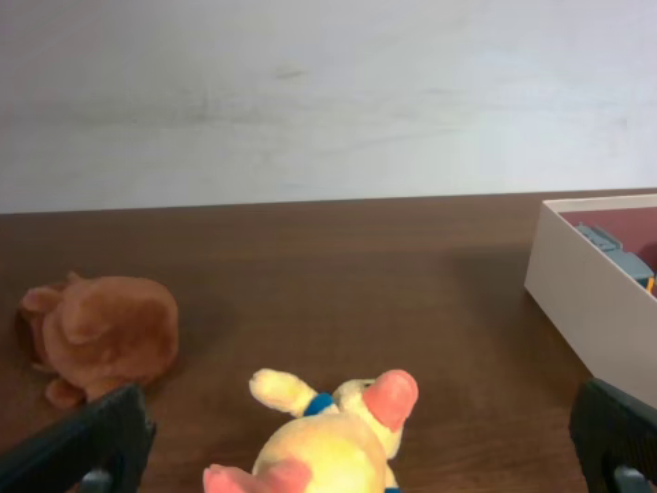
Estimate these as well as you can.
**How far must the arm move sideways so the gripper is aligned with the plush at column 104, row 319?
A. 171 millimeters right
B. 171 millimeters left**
B

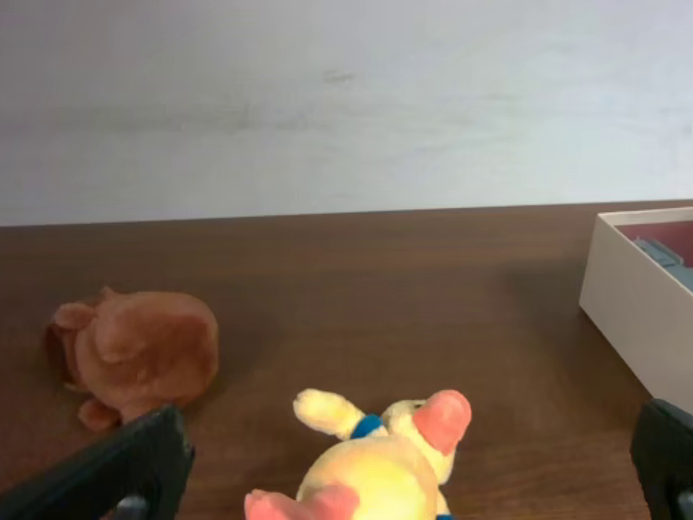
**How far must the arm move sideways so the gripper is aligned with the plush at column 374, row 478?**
17 millimeters left

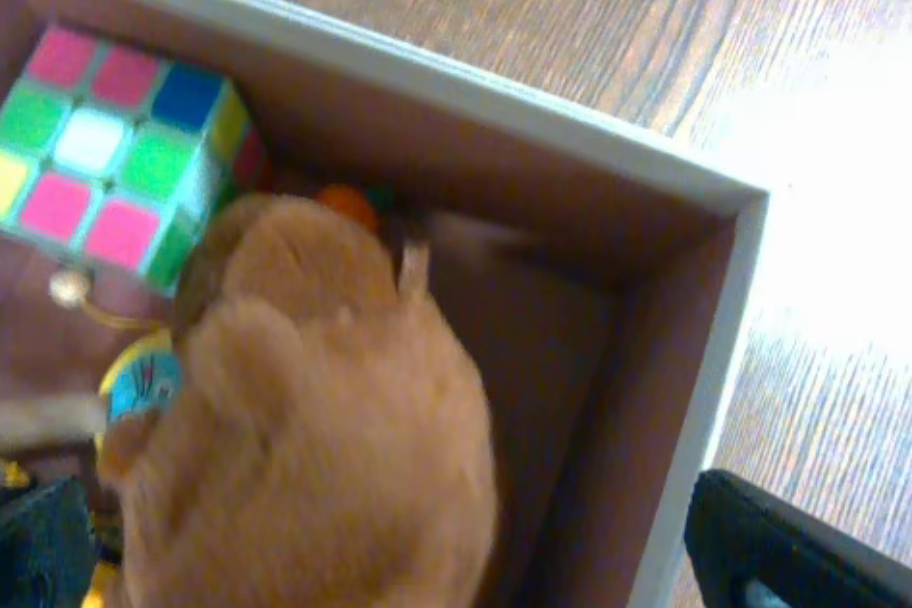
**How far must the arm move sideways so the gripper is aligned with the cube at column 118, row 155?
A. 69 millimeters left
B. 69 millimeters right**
A

